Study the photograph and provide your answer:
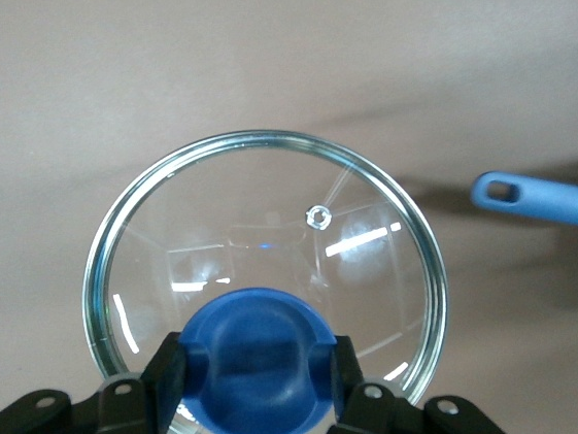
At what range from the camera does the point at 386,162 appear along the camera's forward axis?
0.399 metres

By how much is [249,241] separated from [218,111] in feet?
0.422

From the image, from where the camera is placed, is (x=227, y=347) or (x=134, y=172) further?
(x=134, y=172)

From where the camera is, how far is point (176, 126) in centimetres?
38.7

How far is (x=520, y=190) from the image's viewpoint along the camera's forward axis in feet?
1.005

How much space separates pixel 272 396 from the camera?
14.9 cm

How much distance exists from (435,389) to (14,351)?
0.493m

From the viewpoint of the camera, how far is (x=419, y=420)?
0.357 ft

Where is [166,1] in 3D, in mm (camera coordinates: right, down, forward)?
(-111, -195, 357)

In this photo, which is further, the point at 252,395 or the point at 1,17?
the point at 1,17

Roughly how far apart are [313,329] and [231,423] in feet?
0.153

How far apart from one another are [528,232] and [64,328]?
0.518m

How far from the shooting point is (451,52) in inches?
14.64

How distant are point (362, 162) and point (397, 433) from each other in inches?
4.58

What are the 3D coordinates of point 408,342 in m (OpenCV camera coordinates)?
(0.130, 0.137, 0.435)

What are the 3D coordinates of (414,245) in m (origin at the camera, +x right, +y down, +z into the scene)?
(0.060, 0.014, 0.190)

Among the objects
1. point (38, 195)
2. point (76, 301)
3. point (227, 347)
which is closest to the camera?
point (227, 347)

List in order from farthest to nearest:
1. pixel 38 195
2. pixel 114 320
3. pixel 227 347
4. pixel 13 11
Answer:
pixel 38 195
pixel 13 11
pixel 114 320
pixel 227 347

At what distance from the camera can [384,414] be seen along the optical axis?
0.104 metres

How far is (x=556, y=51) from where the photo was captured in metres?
0.373

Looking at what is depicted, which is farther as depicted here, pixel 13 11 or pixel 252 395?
pixel 13 11

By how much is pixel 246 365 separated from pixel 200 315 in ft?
0.083

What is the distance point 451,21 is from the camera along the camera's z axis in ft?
1.196
